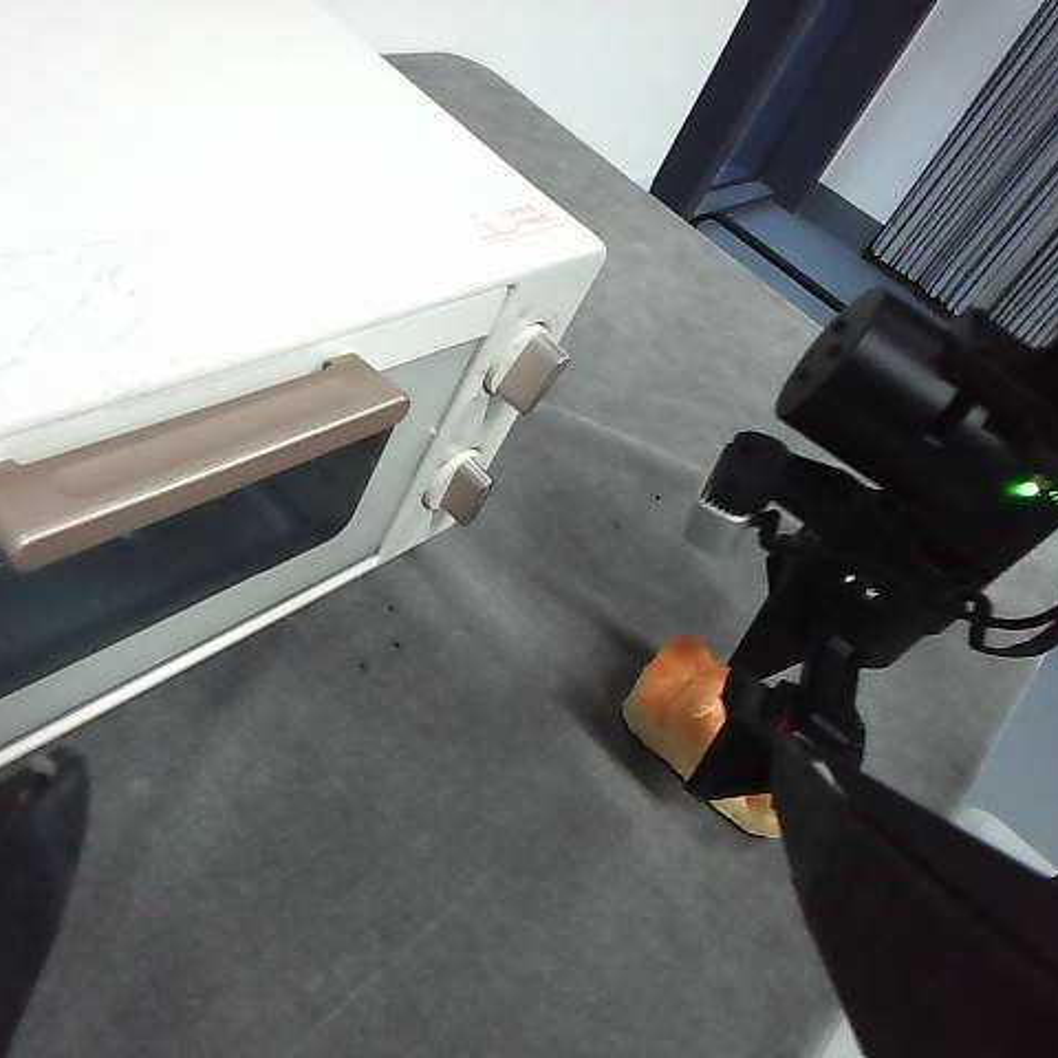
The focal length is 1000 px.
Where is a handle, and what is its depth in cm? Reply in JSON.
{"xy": [42, 512], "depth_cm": 23.6}
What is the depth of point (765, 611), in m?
0.449
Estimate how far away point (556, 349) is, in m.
0.420
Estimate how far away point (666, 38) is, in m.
1.395
